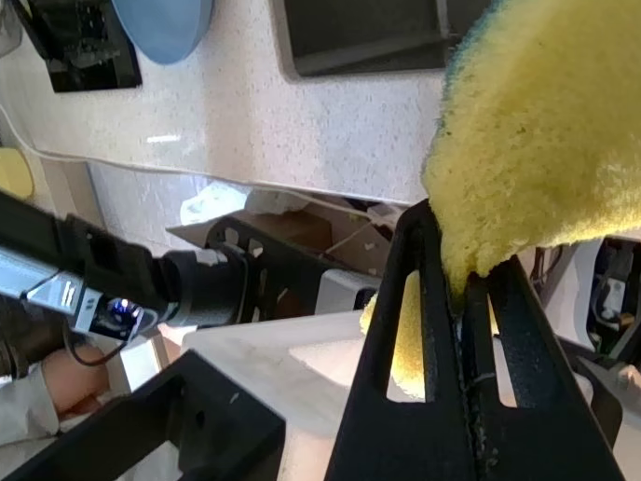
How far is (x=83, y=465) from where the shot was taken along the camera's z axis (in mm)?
329

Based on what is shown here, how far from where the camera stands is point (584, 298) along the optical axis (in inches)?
44.31

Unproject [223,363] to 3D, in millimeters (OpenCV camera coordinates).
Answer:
(-53, 69, 349)

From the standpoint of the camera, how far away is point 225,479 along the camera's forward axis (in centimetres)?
28.0

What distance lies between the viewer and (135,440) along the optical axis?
343 mm

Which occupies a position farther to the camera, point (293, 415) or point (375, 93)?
point (375, 93)

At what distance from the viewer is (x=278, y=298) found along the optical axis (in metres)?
0.682

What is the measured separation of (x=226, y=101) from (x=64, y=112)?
0.500 m

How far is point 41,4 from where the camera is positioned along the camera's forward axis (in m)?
0.975

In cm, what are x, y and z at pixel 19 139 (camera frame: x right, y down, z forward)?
(-58.1, -19.7, 125.4)

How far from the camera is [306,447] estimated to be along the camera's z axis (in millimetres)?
291

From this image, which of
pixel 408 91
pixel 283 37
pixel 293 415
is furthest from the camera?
pixel 283 37

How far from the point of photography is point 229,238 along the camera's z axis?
0.750 m

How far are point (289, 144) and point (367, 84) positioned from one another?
0.422 feet

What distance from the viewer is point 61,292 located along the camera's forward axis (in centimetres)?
54.1

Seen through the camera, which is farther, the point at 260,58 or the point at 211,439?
the point at 260,58

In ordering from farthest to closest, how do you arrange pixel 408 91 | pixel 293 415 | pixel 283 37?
pixel 283 37 > pixel 408 91 > pixel 293 415

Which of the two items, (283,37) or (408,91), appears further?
(283,37)

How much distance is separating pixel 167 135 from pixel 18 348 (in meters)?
0.780

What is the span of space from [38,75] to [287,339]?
0.881 metres

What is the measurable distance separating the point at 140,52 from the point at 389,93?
427mm

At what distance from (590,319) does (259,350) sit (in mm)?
939

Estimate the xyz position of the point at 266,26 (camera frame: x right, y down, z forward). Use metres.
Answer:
(-0.046, -0.193, 0.556)
